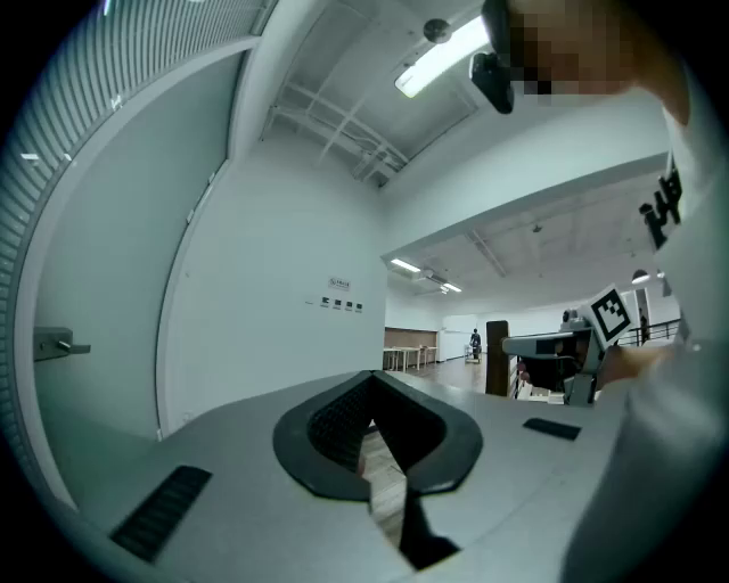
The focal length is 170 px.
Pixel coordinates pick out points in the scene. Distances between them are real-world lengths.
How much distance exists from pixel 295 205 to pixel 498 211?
1.957 meters

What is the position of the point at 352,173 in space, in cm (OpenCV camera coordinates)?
(-17.0, -168.2, 220.4)

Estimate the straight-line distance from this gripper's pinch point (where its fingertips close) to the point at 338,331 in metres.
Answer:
1.605

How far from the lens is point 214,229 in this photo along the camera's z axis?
110.4 centimetres

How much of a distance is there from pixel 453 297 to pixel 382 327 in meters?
4.964

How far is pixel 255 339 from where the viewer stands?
3.908ft

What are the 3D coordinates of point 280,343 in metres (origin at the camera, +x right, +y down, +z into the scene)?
(-0.689, 0.442, 1.306)

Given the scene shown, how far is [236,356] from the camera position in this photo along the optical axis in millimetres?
1075

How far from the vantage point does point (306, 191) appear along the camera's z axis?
170.6cm

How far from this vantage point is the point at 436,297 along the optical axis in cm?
591.8

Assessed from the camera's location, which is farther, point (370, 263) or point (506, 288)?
point (506, 288)

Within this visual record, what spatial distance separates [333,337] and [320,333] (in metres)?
0.138

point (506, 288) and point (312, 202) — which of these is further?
point (506, 288)

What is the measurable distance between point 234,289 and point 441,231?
1967mm

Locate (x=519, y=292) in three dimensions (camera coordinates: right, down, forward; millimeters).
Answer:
(5161, 71, 4568)

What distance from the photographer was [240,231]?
1243mm

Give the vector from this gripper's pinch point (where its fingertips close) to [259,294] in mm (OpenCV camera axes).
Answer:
(-862, -18, 1162)

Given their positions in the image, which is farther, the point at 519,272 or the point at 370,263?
the point at 519,272

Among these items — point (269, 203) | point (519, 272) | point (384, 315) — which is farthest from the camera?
point (519, 272)

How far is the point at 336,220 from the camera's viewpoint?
188.5cm

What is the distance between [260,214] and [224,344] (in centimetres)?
114.7

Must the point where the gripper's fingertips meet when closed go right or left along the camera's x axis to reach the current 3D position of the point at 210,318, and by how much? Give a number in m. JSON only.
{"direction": "left", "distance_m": 1.140}

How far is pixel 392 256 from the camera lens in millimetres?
2186

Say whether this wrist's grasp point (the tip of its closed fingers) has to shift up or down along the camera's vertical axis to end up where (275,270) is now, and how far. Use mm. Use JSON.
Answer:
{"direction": "up", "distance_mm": 223}

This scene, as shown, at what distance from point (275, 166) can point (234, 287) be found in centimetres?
136.6

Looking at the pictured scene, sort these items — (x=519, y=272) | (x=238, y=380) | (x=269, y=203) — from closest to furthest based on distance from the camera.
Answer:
(x=238, y=380)
(x=269, y=203)
(x=519, y=272)

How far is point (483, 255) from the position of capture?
414.0cm
